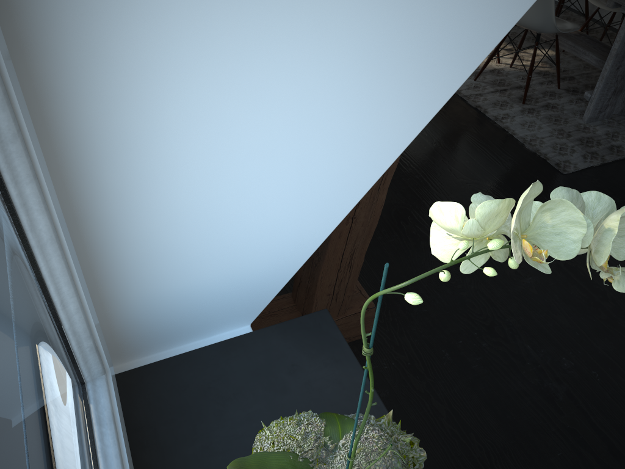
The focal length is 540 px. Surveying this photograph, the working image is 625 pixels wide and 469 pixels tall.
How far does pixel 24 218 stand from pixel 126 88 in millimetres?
152

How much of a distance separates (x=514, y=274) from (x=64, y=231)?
2068 mm

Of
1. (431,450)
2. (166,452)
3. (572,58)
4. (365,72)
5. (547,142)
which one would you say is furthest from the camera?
(572,58)

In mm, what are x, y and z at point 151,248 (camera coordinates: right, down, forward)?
(-184, 16, 619)

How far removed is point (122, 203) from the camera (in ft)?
1.86

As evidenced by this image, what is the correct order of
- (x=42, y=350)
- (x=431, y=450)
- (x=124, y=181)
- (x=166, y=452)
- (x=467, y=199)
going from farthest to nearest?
(x=42, y=350)
(x=467, y=199)
(x=431, y=450)
(x=166, y=452)
(x=124, y=181)

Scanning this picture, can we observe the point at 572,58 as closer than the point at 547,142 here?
No

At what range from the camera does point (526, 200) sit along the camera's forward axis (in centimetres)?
29

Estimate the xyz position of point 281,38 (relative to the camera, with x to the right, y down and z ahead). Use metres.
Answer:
(-0.03, -0.19, 0.52)

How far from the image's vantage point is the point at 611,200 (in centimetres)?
35

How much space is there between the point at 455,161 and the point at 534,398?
141 centimetres

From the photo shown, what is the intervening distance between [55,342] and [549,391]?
3556 mm

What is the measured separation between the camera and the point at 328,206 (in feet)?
2.28

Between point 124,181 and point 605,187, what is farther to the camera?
point 605,187

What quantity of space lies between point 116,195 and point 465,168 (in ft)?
8.17

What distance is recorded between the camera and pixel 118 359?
2.34ft

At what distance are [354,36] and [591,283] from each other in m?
2.05

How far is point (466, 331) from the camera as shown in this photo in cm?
200

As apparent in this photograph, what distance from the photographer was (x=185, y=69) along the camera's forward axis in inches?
19.8

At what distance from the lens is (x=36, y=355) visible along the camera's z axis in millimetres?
4413

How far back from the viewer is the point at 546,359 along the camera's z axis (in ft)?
6.32

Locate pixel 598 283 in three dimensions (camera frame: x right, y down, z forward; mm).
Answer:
(1179, 200, 2231)

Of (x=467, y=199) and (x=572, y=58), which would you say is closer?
(x=467, y=199)
